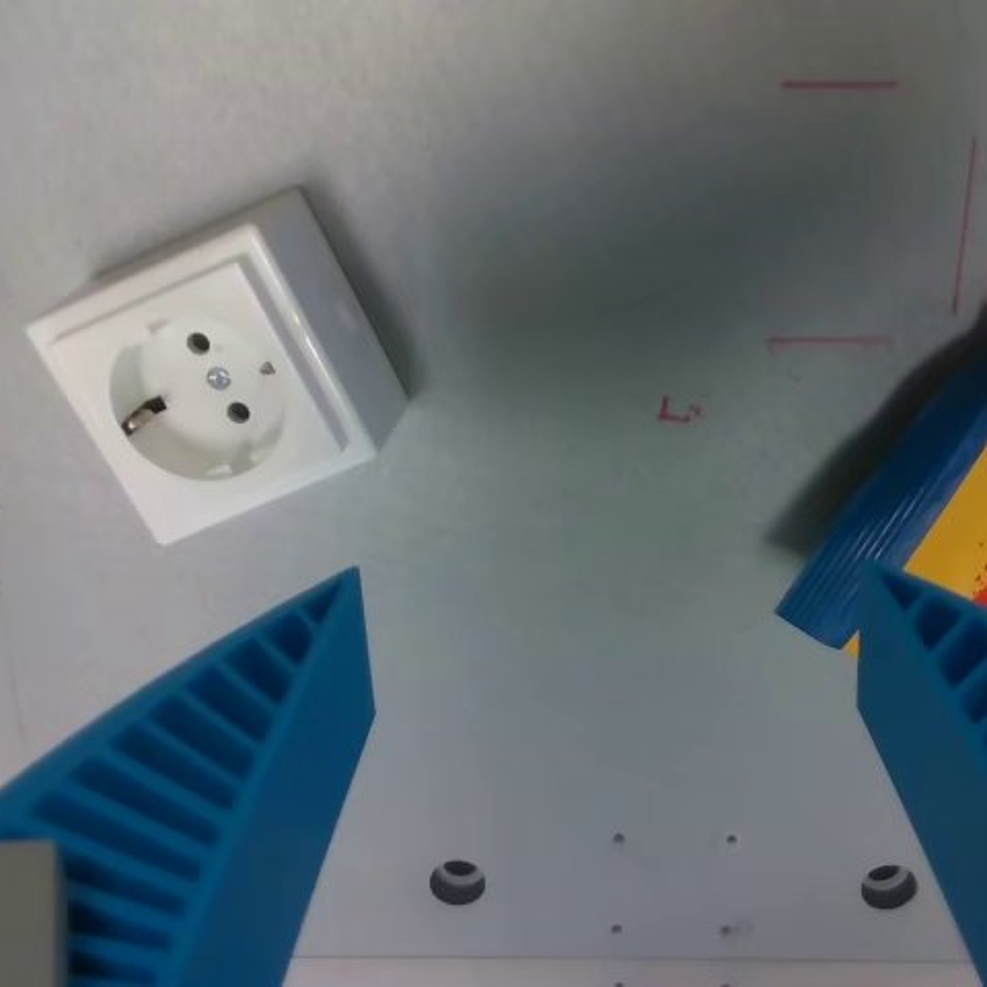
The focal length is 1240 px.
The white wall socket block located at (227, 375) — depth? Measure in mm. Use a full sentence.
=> From the viewpoint of this photo, the white wall socket block located at (227, 375) is 290 mm away.
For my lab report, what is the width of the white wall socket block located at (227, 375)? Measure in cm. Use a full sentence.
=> A gripper closing on the white wall socket block located at (227, 375) needs an opening of about 6.7 cm.
